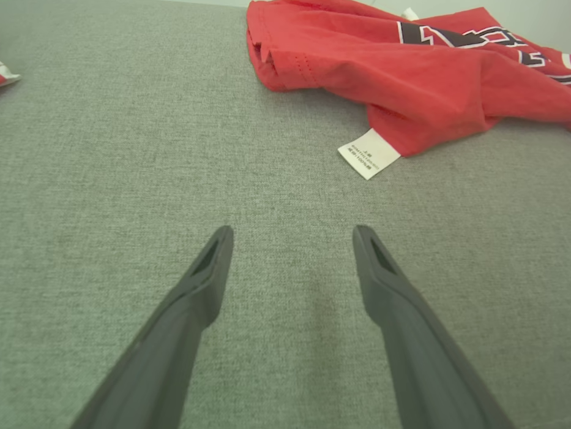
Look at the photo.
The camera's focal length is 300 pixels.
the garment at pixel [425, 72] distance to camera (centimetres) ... 18.8
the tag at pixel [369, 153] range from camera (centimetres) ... 18.4
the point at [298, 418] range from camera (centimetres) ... 10.8
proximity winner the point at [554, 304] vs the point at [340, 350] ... point at [340, 350]
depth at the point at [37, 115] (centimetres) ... 17.3
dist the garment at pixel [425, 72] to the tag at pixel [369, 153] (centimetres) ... 6.5
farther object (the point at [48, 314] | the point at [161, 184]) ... point at [161, 184]
